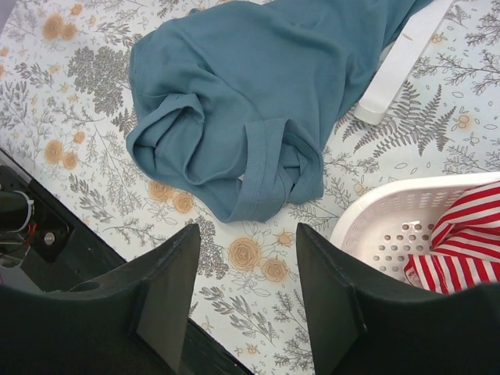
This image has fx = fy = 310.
From the viewpoint of someone looking back toward the camera, is the white basket at 387,224 on their left or right?
left

For someone facing the lens head-on, which arm, left or right, would have to reach across their body to touch the striped garment at 462,261?
right

A person stands in front of the camera, facing it. Which of their hands, right or left, is nearer to the striped garment at 462,261?
left

The white basket at 387,224 sits toward which compass direction, east or west, if this photo was taken with the camera level and looking north?
east

